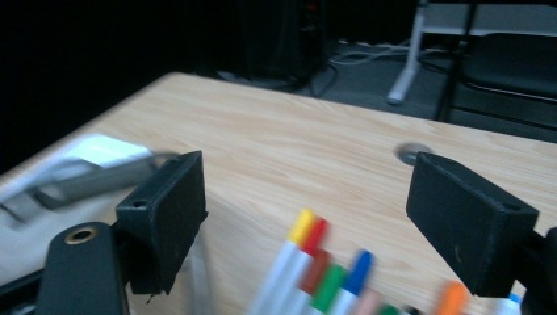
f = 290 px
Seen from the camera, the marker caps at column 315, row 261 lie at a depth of 27.2 cm.
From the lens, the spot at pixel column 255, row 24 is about 144.1 cm away.
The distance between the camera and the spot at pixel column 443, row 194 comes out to 8.2 cm.
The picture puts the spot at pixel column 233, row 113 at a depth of 51.2 cm.
